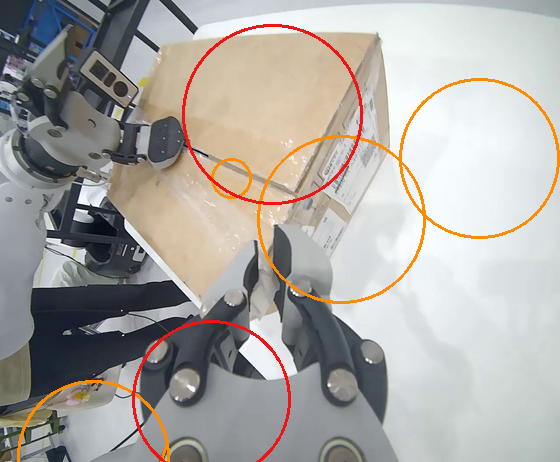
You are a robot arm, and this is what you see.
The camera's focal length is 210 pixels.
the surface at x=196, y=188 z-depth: 8.1 inches
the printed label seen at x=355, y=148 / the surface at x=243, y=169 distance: 4.0 inches
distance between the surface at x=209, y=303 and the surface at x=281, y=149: 4.8 inches
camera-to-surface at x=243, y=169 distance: 6.9 inches
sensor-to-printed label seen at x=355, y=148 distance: 7.4 inches
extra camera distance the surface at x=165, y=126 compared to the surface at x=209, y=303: 5.7 inches
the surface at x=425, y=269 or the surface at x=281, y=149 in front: the surface at x=281, y=149
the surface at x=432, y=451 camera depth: 8.6 inches
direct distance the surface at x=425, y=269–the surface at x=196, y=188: 10.6 inches
